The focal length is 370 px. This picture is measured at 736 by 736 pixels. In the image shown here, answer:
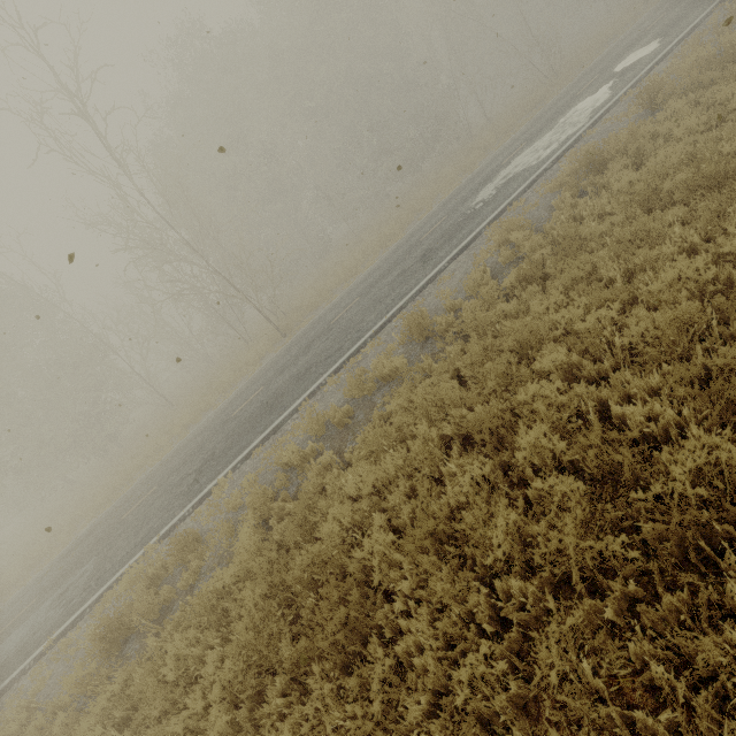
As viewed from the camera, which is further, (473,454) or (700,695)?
(473,454)

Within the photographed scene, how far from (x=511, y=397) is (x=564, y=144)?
11651mm

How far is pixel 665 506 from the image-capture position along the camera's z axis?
3154mm

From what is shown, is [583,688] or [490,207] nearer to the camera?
[583,688]

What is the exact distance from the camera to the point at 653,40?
14.7 meters

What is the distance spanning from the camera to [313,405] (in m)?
9.75

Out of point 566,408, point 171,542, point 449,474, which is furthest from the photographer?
point 171,542

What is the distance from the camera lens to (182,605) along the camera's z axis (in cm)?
660

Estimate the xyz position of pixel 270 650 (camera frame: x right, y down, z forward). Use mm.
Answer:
(-1205, 3500, 4562)

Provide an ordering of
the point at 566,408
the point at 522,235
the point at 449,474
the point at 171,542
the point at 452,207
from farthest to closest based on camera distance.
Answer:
the point at 452,207 → the point at 522,235 → the point at 171,542 → the point at 449,474 → the point at 566,408

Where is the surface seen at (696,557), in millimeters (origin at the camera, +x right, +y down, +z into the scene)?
(2549, 1469, 2857)

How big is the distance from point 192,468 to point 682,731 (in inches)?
480

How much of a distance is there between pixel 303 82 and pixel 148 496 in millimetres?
30176

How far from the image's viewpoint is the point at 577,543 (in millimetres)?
3273

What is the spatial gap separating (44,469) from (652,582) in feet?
109

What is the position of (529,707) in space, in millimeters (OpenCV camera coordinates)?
(1281, 2695, 2918)

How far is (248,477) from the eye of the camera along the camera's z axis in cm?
834

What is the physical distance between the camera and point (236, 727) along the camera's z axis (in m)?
4.30

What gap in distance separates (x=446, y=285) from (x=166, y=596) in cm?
948

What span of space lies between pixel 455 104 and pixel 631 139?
962 inches

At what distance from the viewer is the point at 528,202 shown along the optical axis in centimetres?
1088

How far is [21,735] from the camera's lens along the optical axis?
21.9 feet

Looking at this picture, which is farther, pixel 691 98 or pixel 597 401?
pixel 691 98
